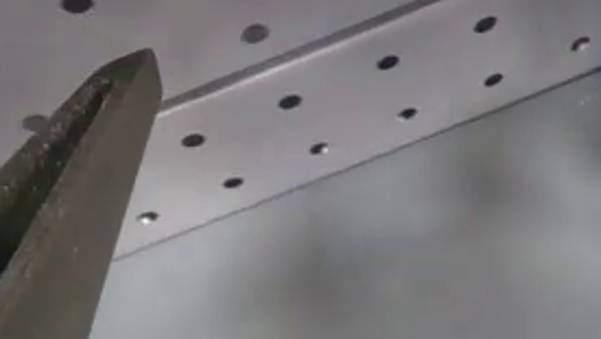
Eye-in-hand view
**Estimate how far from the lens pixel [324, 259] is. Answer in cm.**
approximately 19.5 cm

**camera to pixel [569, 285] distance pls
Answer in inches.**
approximately 6.9 in

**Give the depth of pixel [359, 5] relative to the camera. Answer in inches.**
approximately 5.9 in

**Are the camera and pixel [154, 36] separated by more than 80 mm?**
yes

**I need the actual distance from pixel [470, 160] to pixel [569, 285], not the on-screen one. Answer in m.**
approximately 0.042 m

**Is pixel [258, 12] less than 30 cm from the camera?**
yes

